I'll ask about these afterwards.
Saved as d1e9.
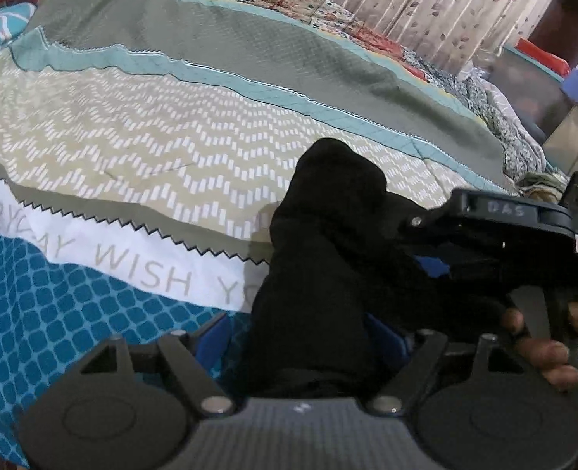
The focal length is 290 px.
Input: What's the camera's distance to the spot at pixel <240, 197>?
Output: 22.5cm from the camera.
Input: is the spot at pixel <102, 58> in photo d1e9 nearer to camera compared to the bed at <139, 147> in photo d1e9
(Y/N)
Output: N.
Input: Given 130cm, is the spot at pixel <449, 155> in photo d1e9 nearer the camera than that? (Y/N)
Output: Y.
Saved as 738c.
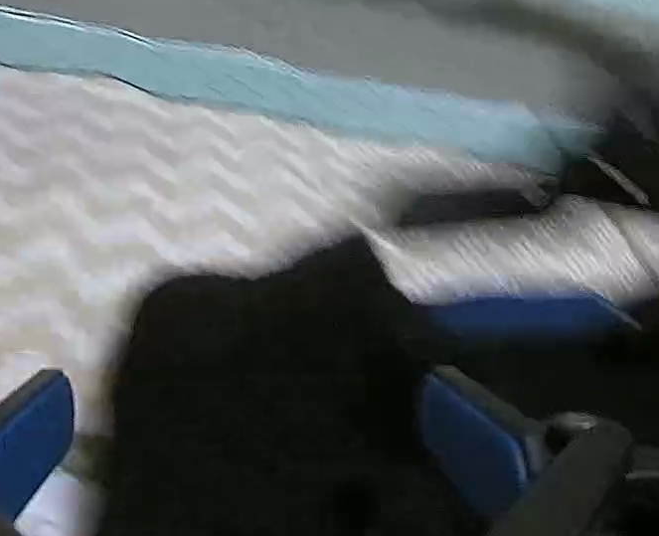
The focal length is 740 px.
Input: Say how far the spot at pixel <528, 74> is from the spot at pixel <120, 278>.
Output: About 48.3cm, straight-line.
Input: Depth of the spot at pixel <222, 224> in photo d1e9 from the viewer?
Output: The spot at pixel <222, 224> in photo d1e9 sits about 20.0cm away.
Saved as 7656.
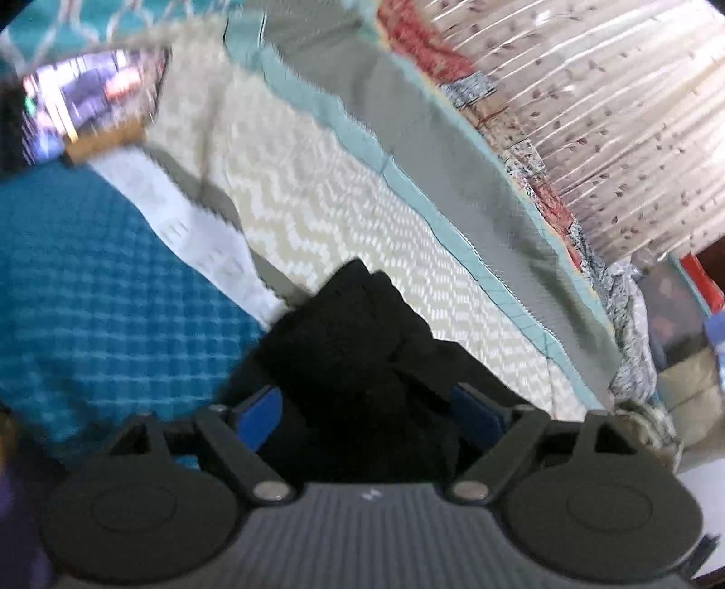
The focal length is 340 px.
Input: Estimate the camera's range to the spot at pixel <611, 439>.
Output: The camera is 7.2cm from the spot at pixel <611, 439>.
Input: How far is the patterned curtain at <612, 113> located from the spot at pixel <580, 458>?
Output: Looks like 143.9cm.
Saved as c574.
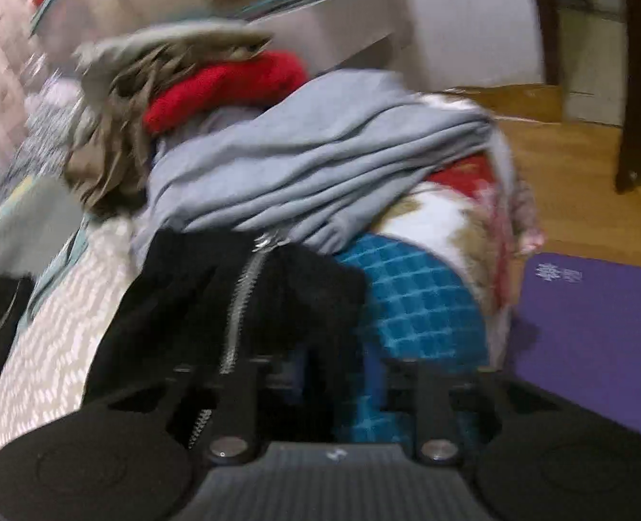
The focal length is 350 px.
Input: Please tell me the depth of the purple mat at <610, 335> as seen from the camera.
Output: Maybe 57.5cm.
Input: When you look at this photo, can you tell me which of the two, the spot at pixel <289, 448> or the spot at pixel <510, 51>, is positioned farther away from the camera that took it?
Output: The spot at pixel <510, 51> sits farther back.
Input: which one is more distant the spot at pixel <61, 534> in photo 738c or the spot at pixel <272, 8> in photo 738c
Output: The spot at pixel <272, 8> in photo 738c is further away.
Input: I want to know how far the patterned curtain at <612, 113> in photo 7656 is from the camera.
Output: The depth is 88.0cm.
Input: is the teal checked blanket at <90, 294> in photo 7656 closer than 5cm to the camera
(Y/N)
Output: N.
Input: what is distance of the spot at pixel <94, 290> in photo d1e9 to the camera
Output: 13.0cm from the camera.
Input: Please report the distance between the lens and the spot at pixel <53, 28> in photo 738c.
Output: Depth: 45.7cm.
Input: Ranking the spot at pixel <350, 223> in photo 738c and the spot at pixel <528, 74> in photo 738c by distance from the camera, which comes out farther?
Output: The spot at pixel <528, 74> in photo 738c is the more distant one.
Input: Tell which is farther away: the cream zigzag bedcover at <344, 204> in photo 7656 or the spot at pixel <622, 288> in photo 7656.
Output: The spot at pixel <622, 288> in photo 7656 lies farther out.
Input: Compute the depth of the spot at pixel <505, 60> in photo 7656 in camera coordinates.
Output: I'd say 87.6cm.
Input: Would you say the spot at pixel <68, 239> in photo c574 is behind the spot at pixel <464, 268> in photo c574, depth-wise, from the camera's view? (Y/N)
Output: Y.
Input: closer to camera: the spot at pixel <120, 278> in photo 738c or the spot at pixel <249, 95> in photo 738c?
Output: The spot at pixel <120, 278> in photo 738c is nearer the lens.
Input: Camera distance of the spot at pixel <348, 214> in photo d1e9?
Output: I'd estimate 16.5cm.
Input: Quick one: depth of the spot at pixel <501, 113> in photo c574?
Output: 117.8cm or so.
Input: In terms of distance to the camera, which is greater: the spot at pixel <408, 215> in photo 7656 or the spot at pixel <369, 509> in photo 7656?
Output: The farther one is the spot at pixel <408, 215> in photo 7656.
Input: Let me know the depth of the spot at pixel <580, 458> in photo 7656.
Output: Its depth is about 6.1cm.
